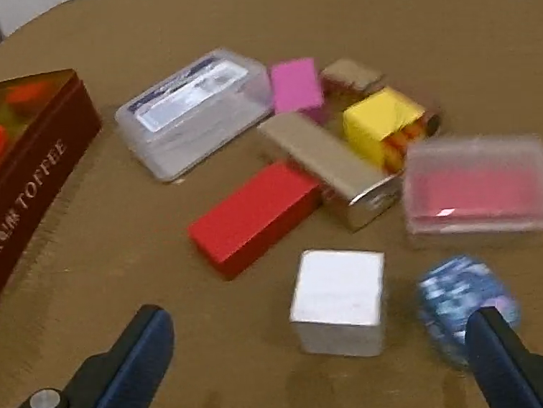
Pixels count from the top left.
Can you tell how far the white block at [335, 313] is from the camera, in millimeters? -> 158 mm
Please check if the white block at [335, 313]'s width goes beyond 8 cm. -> no
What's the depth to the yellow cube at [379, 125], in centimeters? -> 23.6 cm
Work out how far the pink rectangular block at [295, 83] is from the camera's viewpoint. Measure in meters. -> 0.297 m
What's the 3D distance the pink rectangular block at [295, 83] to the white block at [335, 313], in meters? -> 0.182 m
